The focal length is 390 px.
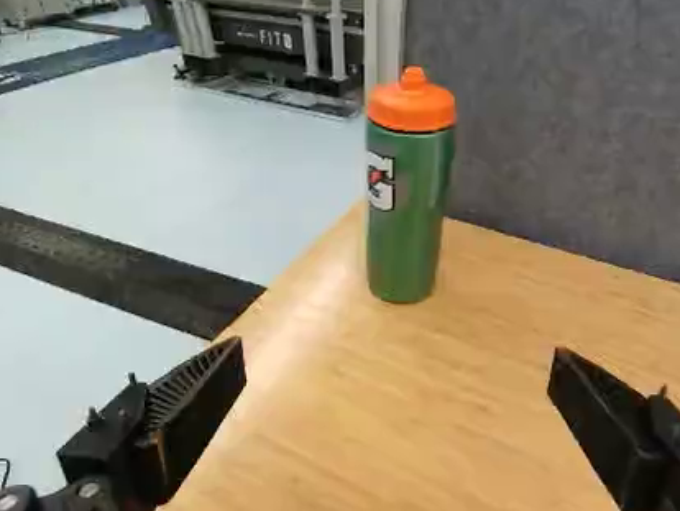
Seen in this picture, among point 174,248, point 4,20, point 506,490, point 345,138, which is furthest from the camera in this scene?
point 4,20

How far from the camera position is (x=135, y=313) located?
4.603ft

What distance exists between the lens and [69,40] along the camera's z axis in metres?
4.42

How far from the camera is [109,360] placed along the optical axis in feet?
4.13

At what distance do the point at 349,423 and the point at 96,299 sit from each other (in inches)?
55.57

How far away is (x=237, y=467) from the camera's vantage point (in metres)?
0.30

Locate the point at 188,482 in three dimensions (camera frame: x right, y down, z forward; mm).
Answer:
(-108, 164, 294)

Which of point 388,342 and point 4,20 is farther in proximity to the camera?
point 4,20

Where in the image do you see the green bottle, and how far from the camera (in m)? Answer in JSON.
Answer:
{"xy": [409, 206], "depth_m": 0.333}

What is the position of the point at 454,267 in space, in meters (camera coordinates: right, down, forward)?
(0.136, 0.014, 0.454)

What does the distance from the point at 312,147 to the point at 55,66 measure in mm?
2811

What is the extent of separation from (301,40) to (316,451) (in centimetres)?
259.7

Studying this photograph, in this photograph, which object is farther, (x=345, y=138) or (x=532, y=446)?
(x=345, y=138)

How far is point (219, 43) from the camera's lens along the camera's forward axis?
9.177ft

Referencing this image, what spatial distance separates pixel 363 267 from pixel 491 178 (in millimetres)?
208

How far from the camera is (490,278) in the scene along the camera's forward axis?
43.5 centimetres

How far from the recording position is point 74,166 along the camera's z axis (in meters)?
2.22

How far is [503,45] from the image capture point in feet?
1.34
